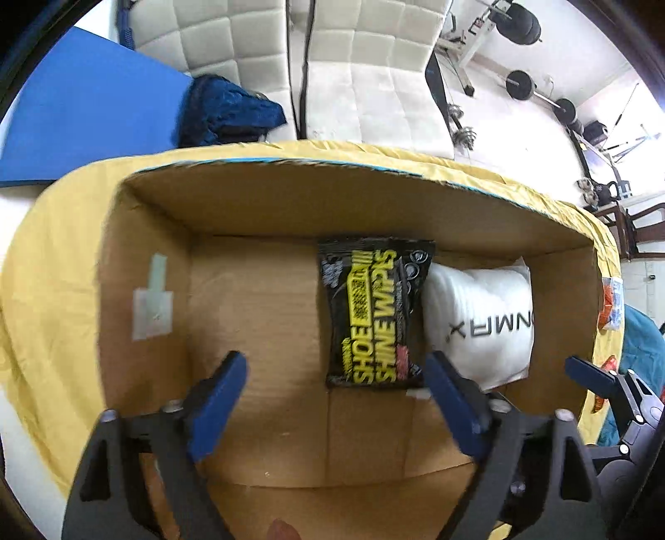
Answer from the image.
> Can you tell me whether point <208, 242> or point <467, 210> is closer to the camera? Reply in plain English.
Closer: point <467, 210>
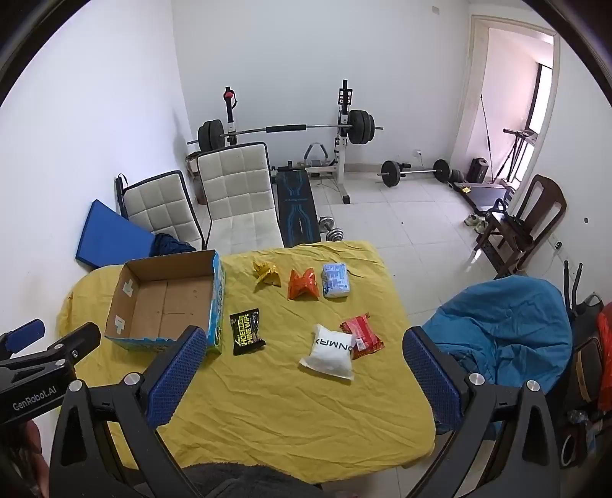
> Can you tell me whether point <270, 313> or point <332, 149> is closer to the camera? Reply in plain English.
Closer: point <270, 313>
